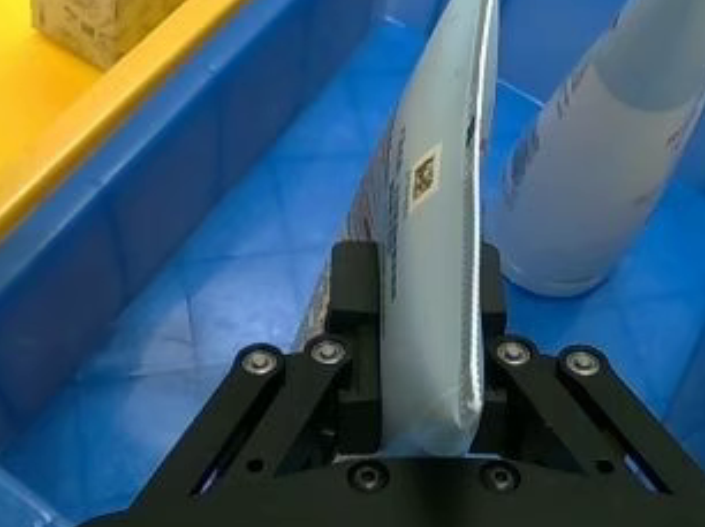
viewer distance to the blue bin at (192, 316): 10.6 inches.
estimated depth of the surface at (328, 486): 5.0 inches.
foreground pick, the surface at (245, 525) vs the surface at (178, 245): The surface at (245, 525).
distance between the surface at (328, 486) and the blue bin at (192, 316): 5.9 inches.
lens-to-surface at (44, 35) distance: 11.8 inches.
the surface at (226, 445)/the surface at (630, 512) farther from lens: The surface at (226, 445).
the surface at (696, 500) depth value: 5.3 inches.
